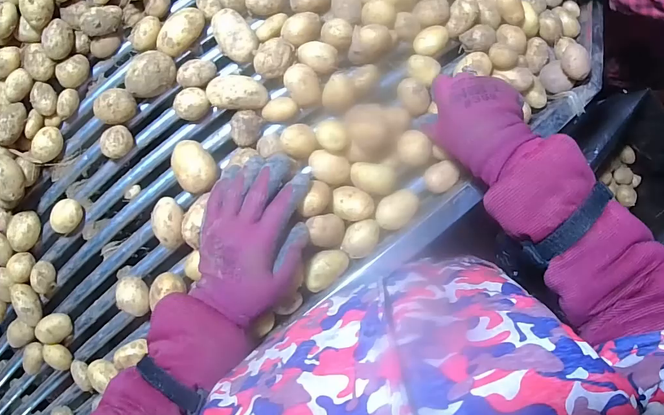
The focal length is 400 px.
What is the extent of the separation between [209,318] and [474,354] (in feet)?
0.83

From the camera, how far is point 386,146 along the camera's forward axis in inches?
17.18

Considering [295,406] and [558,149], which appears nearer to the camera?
[295,406]

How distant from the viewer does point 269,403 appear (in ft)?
0.69

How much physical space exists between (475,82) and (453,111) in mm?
40

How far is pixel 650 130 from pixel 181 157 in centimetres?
84.1

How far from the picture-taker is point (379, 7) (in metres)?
0.43

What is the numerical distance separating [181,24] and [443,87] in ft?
1.02

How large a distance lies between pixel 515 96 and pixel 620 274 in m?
0.20

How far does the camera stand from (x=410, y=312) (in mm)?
244

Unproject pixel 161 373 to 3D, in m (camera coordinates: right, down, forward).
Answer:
(-0.167, 0.157, 0.330)

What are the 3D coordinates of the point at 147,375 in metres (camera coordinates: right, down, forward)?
(-0.182, 0.160, 0.328)

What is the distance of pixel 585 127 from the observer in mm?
533

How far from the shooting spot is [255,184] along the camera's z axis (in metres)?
0.39

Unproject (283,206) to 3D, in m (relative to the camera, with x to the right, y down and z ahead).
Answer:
(-0.047, -0.001, 0.380)

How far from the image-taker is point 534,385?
0.15m

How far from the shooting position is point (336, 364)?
227 millimetres

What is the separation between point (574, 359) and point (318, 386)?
13.7cm

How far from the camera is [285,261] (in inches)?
15.21
